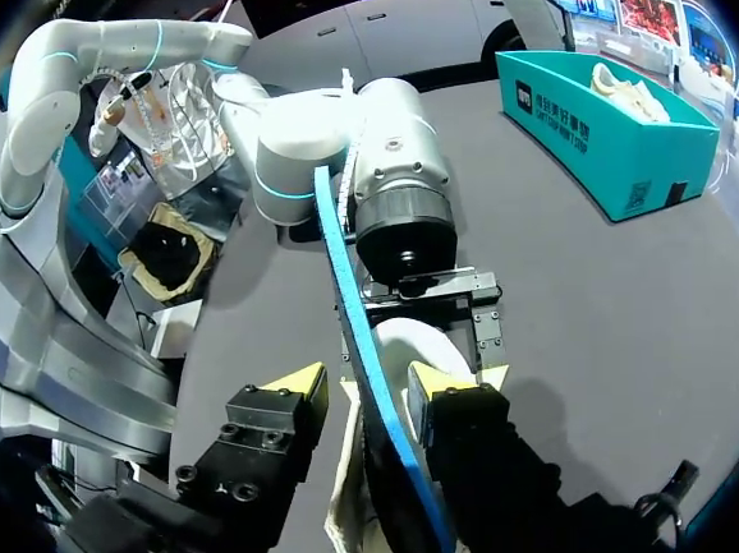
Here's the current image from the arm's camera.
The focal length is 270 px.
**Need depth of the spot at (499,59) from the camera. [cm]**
The spot at (499,59) sits about 34.8 cm away.

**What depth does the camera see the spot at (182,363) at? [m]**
I'd estimate 0.663 m.

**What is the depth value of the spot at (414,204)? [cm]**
Its depth is about 15.3 cm.

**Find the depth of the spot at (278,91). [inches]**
Estimated at 73.1 in.

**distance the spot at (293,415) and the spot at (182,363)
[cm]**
Around 84.1 cm, point to point.

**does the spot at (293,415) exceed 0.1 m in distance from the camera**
no

